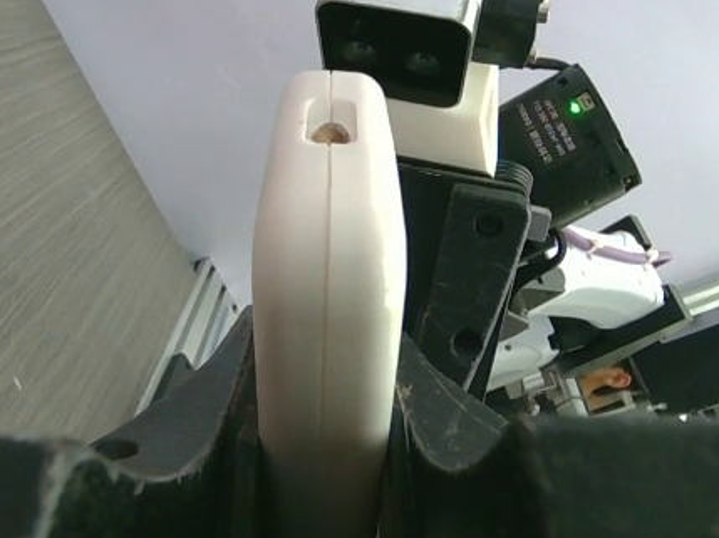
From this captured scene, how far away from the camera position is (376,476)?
0.084 metres

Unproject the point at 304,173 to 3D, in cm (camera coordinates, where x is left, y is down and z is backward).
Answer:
(0.6, -1.1, -7.6)

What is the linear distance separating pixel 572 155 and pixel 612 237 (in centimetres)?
26.9

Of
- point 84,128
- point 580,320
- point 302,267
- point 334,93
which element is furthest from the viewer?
point 84,128

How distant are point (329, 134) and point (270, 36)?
2.157 feet

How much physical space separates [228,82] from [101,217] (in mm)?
217

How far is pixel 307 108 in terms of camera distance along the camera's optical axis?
0.089m

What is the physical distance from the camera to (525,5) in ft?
0.558

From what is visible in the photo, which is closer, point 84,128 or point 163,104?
point 84,128

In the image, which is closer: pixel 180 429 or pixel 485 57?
pixel 180 429

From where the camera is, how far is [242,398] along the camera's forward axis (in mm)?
93

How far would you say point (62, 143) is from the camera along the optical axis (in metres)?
0.575

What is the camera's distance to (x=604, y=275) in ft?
1.423

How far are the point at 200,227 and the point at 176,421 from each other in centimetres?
71.8

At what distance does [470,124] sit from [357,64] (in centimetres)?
3.9

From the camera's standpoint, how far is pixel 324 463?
8.1 cm

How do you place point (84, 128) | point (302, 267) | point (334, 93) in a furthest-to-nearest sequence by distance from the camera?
point (84, 128), point (334, 93), point (302, 267)

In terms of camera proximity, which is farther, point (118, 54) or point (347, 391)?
point (118, 54)

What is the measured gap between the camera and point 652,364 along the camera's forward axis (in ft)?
3.258

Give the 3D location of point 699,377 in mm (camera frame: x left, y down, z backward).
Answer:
(-490, 157, -968)

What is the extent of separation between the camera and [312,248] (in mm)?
70

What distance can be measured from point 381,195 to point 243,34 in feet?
2.217

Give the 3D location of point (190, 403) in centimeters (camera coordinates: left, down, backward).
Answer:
(2.3, 1.8, -8.9)
